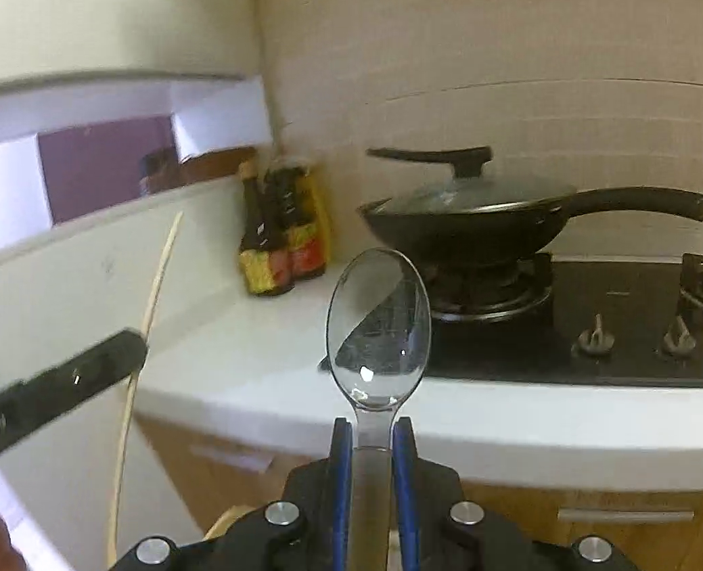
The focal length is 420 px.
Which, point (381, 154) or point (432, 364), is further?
point (381, 154)

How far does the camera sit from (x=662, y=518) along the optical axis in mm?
261

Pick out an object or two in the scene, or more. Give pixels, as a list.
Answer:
- clear plastic spoon (379,325)

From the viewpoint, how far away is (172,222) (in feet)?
2.323

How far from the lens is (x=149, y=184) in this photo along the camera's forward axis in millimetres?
837

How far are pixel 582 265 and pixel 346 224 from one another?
0.543 metres

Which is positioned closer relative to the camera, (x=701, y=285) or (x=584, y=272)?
(x=701, y=285)

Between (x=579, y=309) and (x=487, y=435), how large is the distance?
0.933ft

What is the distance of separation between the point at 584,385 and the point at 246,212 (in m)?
0.685

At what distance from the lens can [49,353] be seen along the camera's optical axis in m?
0.483

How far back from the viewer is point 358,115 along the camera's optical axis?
891 mm

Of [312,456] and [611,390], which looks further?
[312,456]

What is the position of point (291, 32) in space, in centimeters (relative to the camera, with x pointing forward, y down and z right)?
(88.1, -62.8, -15.2)

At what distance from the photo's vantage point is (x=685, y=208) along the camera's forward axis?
283 mm

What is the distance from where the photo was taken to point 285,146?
990mm

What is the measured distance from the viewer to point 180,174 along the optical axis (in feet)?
2.769

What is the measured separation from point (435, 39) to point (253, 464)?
2.801 ft

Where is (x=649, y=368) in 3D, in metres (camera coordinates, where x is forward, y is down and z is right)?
(0.336, 0.076, 0.302)
